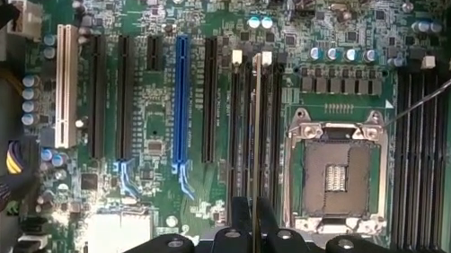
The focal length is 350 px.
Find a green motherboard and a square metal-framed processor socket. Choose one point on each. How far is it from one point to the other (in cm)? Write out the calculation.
Green motherboard: at (153, 149), depth ≈ 26.1 cm
Square metal-framed processor socket: at (340, 172), depth ≈ 26.3 cm
Difference in the image plane ≈ 14.0 cm
Depth difference = 26.3 - 26.1 = 0.2 cm
Straight-line distance = √(difference in the image plane² + depth difference²) = √(14.0² + 0.2²) = 14.0 cm
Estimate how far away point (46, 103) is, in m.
0.256
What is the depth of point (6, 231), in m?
0.251
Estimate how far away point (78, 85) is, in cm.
25.7
